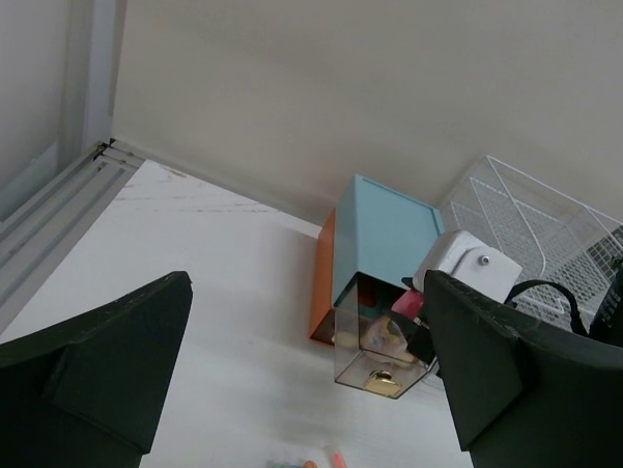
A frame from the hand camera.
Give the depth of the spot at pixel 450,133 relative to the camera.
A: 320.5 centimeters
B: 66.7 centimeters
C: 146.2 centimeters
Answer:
B
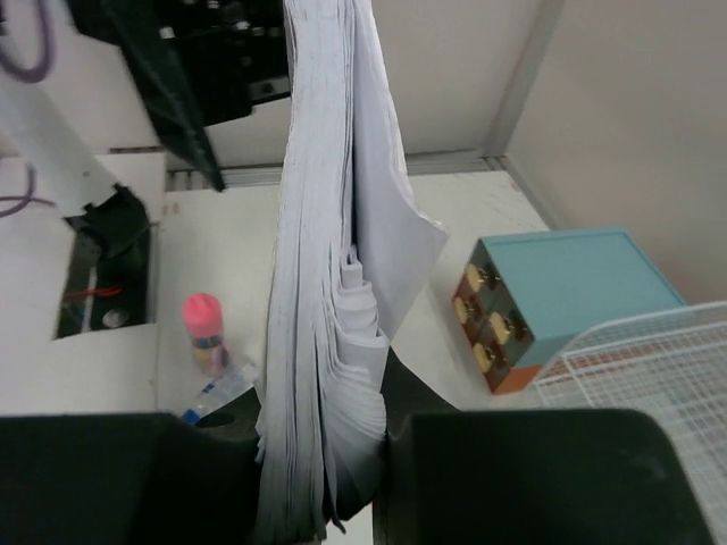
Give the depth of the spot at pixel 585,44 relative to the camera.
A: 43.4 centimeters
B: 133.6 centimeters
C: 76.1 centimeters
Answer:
C
